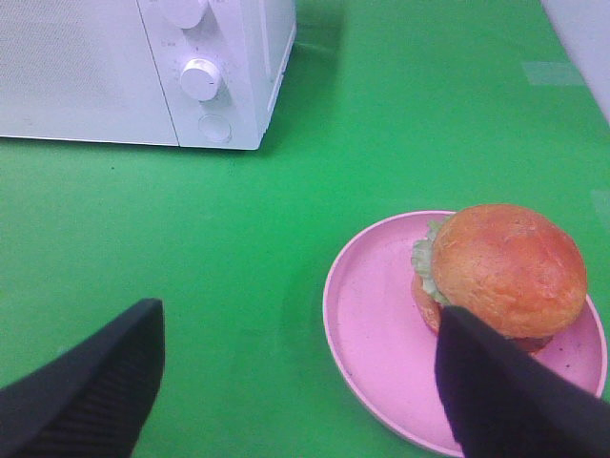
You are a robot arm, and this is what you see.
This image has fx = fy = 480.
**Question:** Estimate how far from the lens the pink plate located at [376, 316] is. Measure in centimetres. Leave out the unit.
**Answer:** 39.5

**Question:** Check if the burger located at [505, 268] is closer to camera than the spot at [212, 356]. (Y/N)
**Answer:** Y.

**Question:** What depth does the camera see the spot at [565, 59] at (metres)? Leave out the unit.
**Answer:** 0.645

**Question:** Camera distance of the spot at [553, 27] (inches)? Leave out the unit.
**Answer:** 27.7

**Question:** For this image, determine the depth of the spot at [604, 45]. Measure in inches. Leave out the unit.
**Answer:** 23.2

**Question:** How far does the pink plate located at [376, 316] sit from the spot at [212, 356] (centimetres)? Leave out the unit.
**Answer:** 13.7

